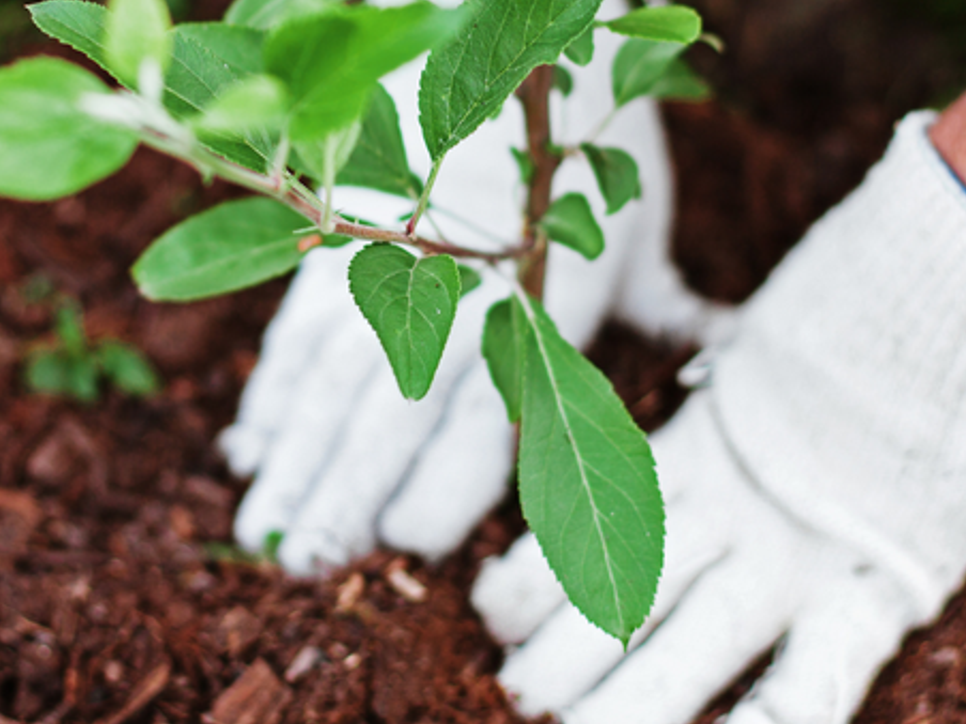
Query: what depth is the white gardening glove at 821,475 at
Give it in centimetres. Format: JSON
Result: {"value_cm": 50.1}
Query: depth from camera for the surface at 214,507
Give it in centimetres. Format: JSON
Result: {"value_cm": 54.4}
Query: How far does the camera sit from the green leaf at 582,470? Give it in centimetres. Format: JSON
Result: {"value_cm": 38.2}
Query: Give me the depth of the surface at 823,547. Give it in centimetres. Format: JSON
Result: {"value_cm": 50.1}
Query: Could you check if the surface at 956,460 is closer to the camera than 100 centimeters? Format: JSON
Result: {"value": true}
